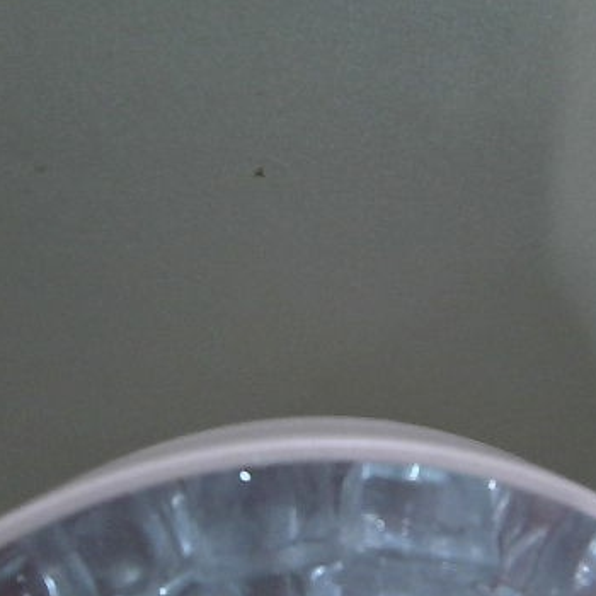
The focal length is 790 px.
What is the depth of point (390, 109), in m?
0.206
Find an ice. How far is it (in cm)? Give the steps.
Position in the image: (414, 511)
Edge pixels: (340, 497), (495, 532)
Size in the image = √((495 - 340)² + (532 - 497)²) = 159 px
Actual size ≈ 3.3 cm
Distance = focal length × actual size / size in the image = 790 × 3.3 / 159 = 16.4 cm
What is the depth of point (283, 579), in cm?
16.2
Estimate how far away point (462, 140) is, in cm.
20.8
